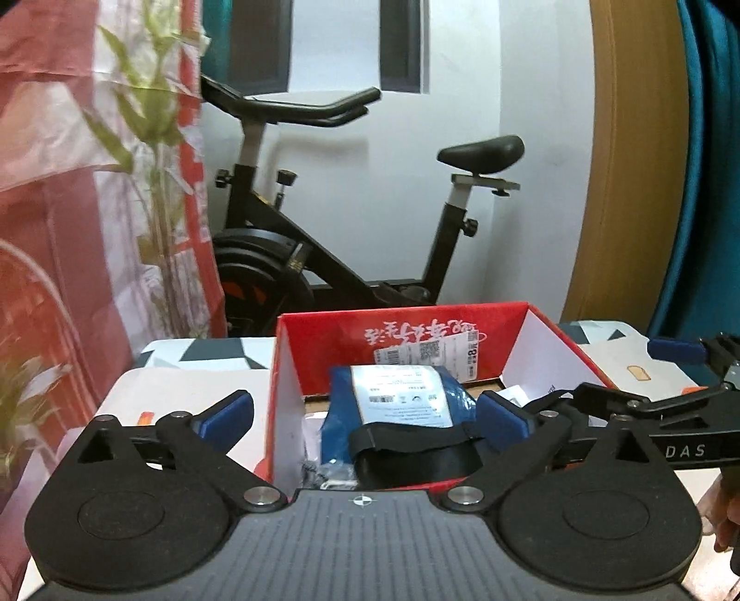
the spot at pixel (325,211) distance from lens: 1158 millimetres.
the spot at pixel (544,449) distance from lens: 71 millimetres.
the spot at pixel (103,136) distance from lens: 337 millimetres.
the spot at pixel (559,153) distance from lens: 735 millimetres.
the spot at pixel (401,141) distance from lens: 1068 millimetres.
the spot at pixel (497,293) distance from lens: 1197 millimetres.
